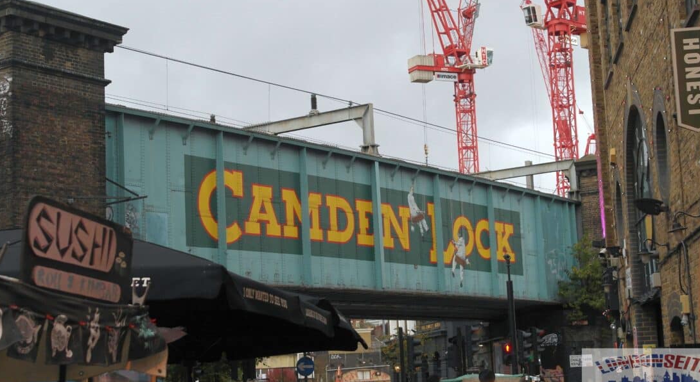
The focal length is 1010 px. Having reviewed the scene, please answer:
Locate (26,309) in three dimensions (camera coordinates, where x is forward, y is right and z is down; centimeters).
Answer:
(569, -182, 67)

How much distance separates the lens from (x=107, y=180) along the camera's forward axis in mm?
24551

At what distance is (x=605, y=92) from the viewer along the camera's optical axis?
26483mm

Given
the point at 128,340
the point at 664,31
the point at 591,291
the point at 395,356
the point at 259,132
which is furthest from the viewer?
the point at 395,356

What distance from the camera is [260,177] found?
29002 millimetres

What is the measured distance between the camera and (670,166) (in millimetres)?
17419

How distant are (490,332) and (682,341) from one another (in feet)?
107

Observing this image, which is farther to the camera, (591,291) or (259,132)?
(591,291)

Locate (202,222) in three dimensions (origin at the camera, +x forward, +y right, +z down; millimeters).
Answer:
(27048, -3952, 835)

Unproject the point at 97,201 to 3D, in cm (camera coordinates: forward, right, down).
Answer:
(2382, -595, 25)

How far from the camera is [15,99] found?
22507mm

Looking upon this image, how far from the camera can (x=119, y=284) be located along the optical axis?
6672 mm

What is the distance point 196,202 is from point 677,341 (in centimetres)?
1327

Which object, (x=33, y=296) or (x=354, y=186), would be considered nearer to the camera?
(x=33, y=296)

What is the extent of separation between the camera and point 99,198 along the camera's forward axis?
23738 mm

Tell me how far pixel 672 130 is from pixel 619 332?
46.7 feet

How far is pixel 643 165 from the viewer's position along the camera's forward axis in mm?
21466

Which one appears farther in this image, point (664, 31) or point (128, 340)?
point (664, 31)

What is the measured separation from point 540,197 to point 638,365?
3145 centimetres

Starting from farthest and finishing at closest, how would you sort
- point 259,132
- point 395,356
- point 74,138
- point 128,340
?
point 395,356
point 259,132
point 74,138
point 128,340

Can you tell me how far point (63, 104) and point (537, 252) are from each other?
22405 millimetres

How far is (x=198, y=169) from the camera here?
89.4ft

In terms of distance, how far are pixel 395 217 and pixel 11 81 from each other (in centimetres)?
1452
